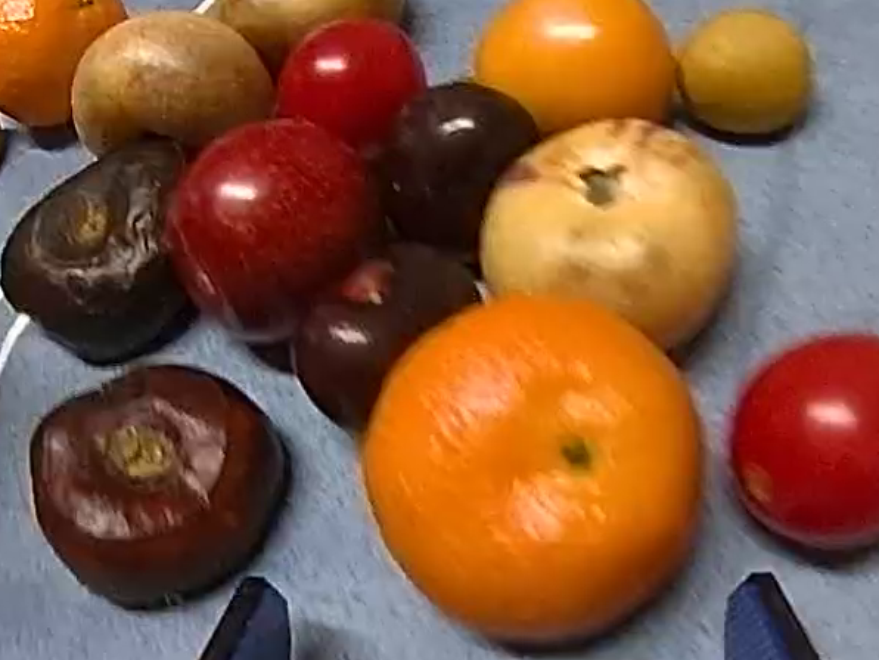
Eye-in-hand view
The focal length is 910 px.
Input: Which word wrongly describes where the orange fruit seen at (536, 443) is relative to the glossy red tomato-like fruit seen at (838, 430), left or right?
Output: right
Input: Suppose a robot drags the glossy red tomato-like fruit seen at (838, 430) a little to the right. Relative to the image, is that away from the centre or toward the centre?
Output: away from the centre
